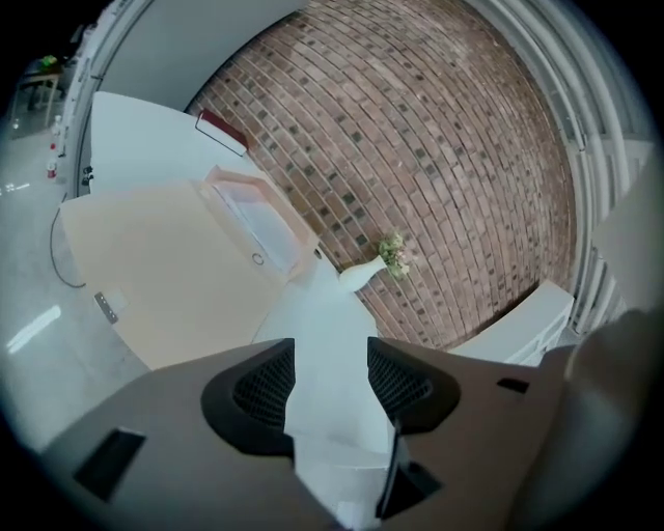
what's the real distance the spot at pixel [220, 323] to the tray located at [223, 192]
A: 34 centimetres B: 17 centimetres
A: 34 centimetres
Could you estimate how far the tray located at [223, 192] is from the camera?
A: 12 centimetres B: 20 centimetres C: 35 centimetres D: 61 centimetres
C: 35 centimetres
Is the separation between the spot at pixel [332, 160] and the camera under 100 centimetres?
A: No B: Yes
B: Yes
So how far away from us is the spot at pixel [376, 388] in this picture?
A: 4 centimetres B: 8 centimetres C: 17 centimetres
B: 8 centimetres
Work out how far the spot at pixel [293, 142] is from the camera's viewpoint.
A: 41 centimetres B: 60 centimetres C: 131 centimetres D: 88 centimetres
B: 60 centimetres
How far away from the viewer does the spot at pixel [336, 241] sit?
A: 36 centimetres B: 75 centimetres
B: 75 centimetres
